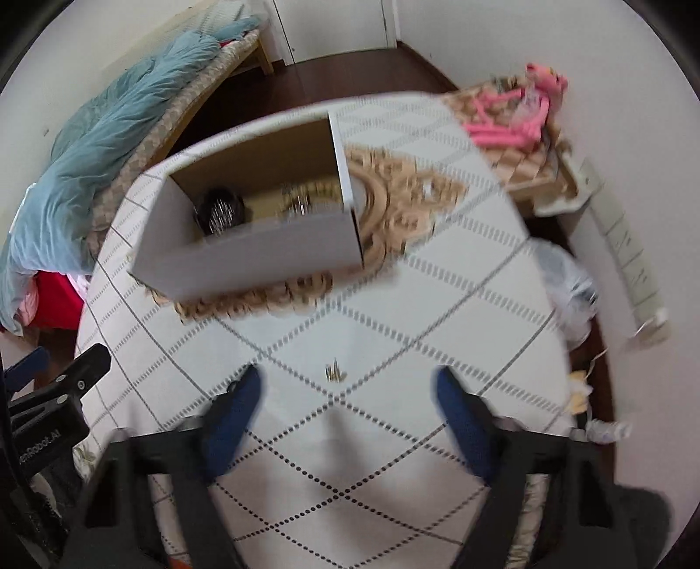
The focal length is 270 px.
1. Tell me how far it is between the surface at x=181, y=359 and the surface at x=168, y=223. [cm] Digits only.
12.8
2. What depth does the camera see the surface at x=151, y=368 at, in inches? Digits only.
8.0
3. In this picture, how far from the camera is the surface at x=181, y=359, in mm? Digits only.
201
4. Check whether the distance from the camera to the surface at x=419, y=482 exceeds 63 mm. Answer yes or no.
yes
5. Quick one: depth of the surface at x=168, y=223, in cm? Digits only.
21.0
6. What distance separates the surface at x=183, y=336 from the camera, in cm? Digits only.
21.0
